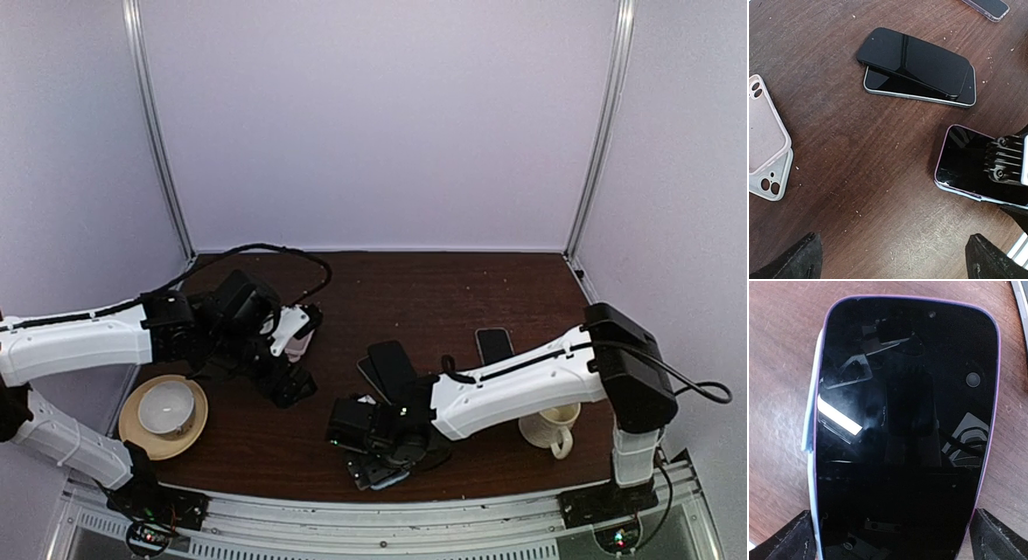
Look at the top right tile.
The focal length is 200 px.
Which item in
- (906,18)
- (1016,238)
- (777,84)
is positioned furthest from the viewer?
(906,18)

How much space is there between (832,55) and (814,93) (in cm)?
6.4

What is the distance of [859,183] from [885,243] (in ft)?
0.260

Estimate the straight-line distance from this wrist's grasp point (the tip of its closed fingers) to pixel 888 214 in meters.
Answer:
0.131

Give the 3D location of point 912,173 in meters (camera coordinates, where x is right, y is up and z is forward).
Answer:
(0.028, -0.039, 0.228)

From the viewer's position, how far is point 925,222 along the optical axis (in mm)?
216

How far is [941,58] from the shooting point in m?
0.243

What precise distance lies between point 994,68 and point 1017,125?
0.094 metres

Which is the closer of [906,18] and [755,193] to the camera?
[755,193]

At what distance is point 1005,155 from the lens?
0.123 meters

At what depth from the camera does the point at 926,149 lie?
0.766ft

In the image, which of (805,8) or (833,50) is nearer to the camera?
(833,50)

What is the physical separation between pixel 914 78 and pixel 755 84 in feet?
0.794

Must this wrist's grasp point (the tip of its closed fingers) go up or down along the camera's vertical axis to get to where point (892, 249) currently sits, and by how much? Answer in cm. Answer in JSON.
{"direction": "down", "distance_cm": 7.6}

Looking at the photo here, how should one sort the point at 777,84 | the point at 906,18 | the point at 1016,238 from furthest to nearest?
the point at 906,18 → the point at 777,84 → the point at 1016,238

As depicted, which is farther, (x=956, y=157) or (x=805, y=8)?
(x=805, y=8)

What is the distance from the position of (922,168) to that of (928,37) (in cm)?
19.6

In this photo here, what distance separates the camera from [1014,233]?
20.8 centimetres

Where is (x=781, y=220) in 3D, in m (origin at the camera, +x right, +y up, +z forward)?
(-0.141, -0.104, 0.216)

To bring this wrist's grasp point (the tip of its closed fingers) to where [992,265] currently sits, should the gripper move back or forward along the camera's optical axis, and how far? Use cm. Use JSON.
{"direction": "back", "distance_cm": 3.0}

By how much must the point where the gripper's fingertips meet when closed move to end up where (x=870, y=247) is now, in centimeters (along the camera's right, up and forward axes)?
(-2.6, -7.4, 11.9)

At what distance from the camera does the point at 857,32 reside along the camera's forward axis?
0.271 metres

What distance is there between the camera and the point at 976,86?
250 millimetres

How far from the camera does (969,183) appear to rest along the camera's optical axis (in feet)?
0.685

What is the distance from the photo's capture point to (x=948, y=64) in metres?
0.241

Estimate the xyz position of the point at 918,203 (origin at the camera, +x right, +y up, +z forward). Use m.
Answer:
(0.035, -0.076, 0.220)

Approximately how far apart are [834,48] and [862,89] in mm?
86
